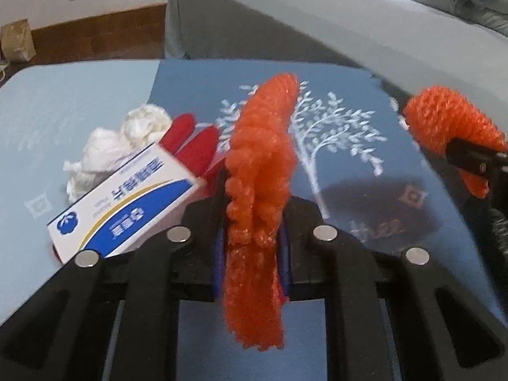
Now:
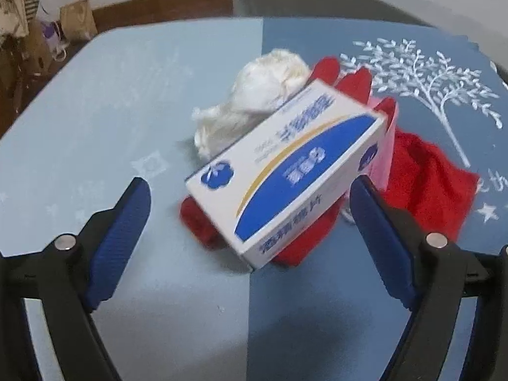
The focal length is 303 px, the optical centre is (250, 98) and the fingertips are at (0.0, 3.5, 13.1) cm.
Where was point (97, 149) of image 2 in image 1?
[2, 187]
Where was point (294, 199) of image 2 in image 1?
[114, 249]
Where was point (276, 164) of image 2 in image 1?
[106, 219]
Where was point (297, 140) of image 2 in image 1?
[124, 200]
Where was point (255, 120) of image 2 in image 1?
[101, 178]
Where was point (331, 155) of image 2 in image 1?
[147, 215]
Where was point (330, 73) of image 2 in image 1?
[180, 132]
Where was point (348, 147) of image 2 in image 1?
[162, 210]
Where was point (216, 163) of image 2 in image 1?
[69, 212]
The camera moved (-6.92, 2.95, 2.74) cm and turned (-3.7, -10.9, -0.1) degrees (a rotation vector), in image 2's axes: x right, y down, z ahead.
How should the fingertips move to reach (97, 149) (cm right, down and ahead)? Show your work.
Same point in image 1: (2, 187)
Lens distortion: too large to triangulate
Estimated depth: about 23.1 cm
Right of the camera: about -13.0 cm
Down from the camera: about 4.3 cm
Offset = (right, down, depth) - fingertips = (-13.0, 4.3, 23.1) - (0.0, 3.5, 13.1) = (-13.0, 0.8, 10.0) cm
Is that point where the fingertips would close? no
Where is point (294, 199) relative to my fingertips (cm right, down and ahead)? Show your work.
Same point in image 1: (114, 249)
Lens distortion: too large to triangulate
Estimated depth: about 13.4 cm
Right of the camera: about 2.0 cm
Down from the camera: about 4.7 cm
Offset = (right, down, depth) - fingertips = (2.0, 4.7, 13.4) - (0.0, 3.5, 13.1) = (2.0, 1.2, 0.3) cm
Is that point where the fingertips would close? maybe
